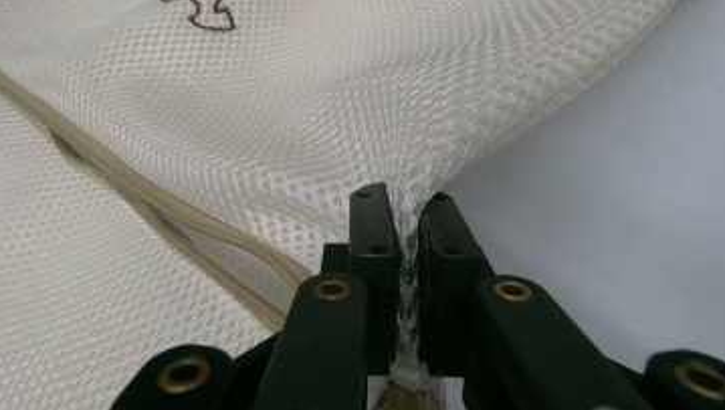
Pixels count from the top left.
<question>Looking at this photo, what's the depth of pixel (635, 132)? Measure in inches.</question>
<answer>6.1 inches</answer>
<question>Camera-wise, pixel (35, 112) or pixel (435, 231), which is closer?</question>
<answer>Pixel (435, 231)</answer>
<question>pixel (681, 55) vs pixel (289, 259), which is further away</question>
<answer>Pixel (681, 55)</answer>
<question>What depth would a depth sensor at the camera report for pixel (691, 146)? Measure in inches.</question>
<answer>5.9 inches</answer>
